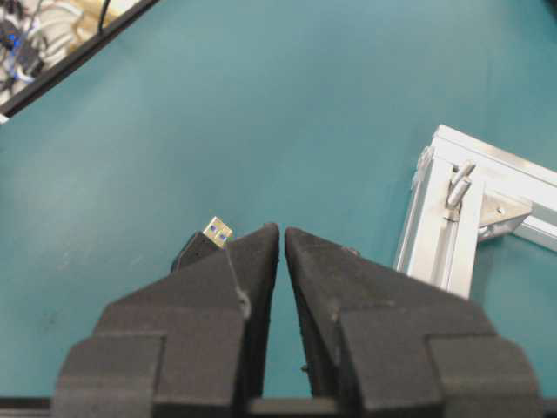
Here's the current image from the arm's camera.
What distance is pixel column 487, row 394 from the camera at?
7.7 cm
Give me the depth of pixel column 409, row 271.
24.8 cm
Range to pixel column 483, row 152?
30.6 cm
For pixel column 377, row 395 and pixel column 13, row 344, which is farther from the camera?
pixel column 13, row 344
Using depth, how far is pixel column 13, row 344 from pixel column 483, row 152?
24.5 cm
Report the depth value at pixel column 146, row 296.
9.5 cm
